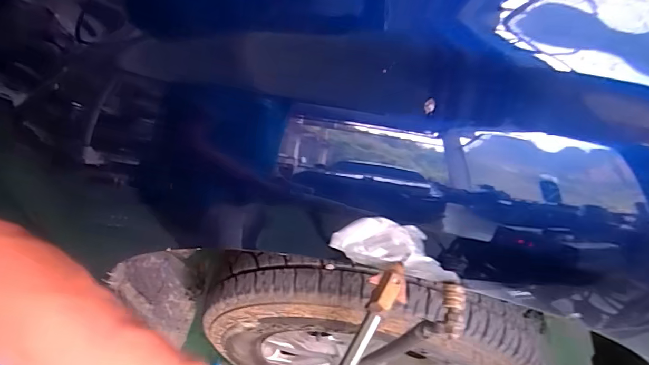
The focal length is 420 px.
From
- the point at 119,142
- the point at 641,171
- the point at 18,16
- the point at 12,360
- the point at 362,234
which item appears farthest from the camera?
the point at 18,16

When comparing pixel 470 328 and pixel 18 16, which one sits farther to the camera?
pixel 18 16

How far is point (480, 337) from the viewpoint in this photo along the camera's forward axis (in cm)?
65.1

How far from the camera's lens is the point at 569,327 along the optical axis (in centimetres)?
122.4

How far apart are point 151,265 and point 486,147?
0.699m

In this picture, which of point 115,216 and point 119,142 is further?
point 119,142

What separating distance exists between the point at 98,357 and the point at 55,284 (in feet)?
0.221

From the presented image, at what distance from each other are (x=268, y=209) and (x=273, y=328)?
0.823 feet

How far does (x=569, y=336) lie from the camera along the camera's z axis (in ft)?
4.038

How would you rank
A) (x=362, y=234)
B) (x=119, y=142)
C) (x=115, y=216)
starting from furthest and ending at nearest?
(x=119, y=142) > (x=115, y=216) > (x=362, y=234)

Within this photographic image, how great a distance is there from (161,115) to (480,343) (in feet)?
2.052

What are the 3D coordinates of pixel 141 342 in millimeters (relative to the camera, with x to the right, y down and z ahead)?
(-148, 130, 332)

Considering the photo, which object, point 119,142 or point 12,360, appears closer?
point 12,360

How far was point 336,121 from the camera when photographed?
580 mm

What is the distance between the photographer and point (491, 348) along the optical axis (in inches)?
26.03

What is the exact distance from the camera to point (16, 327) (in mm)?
311

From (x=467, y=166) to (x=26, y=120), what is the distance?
2.248 ft

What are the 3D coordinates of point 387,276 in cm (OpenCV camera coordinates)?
(6.4, 9.6, 42.9)

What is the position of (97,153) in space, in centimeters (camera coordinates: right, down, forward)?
(-38.5, -5.0, 69.0)

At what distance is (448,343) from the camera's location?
65.9 cm

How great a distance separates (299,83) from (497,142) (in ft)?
0.978

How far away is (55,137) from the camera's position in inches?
26.75

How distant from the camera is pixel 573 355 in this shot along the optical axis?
124.7 cm
